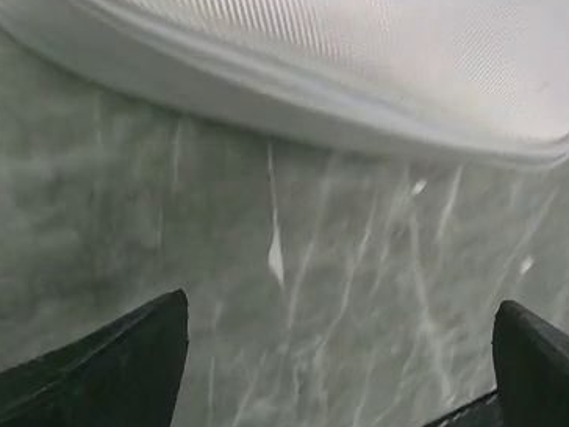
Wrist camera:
The estimated depth of the point at (163, 130) from the camera is 238 millimeters.
Along the viewing axis, the point at (397, 410) lies beyond the point at (25, 393) by 229 millimeters.
Seen from the camera, the point at (499, 197) lies at a depth of 343 millimeters.
